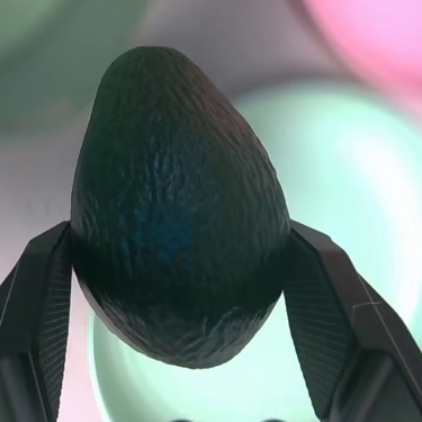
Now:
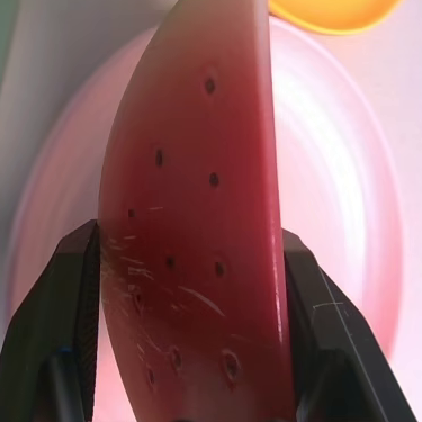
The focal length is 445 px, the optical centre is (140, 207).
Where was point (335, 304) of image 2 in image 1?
on the gripper
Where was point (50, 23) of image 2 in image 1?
out of view
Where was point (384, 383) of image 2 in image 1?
on the gripper
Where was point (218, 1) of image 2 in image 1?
out of view
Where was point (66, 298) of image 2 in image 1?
on the gripper
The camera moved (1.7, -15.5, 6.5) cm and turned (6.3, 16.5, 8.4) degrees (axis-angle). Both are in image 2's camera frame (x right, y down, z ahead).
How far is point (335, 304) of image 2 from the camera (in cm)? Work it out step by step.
Same point in image 1: it moves with the camera, so can't triangulate
Estimated depth ≈ 8.9 cm
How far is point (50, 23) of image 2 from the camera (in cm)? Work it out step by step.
Same point in image 1: out of view, so can't triangulate
Estimated depth ≈ 14.6 cm
